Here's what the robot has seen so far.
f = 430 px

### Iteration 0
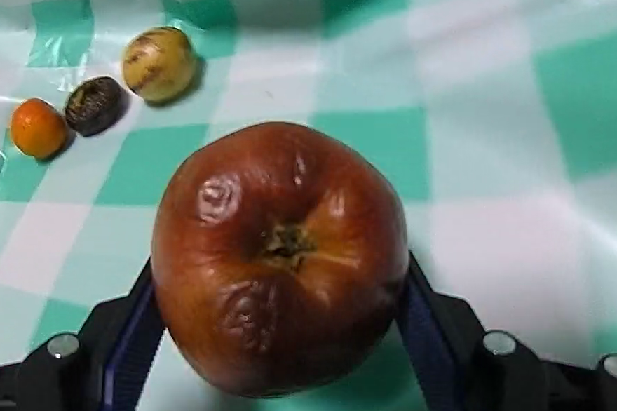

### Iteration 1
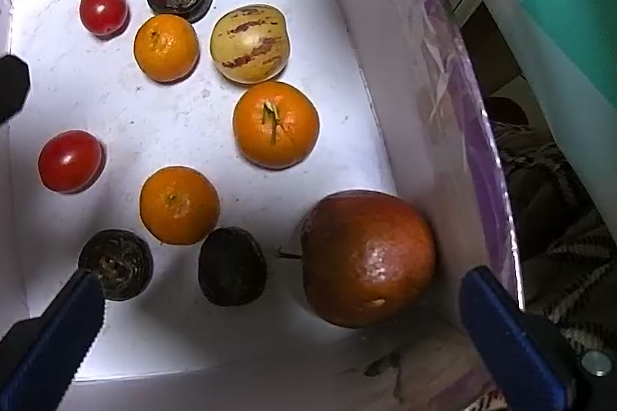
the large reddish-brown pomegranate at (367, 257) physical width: 5.7 centimetres
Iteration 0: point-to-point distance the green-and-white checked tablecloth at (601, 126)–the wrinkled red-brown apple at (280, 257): 12.7 centimetres
